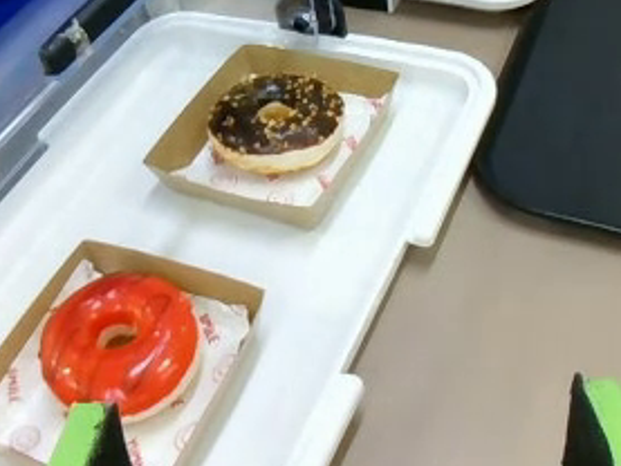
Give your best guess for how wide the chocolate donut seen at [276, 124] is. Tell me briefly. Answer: Just about 93 mm.
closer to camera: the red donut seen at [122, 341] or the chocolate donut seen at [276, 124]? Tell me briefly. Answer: Going with the red donut.
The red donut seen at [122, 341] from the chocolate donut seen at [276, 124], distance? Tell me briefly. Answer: 192 mm or so.
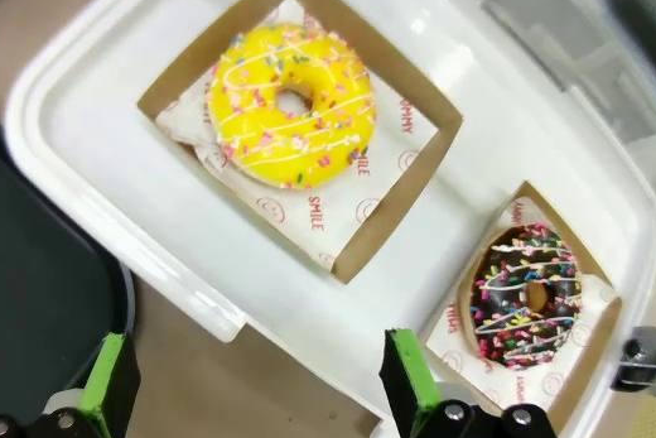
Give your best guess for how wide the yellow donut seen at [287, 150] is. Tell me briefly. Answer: Just about 87 mm.
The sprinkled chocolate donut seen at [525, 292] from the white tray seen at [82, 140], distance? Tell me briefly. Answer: 273 mm or so.
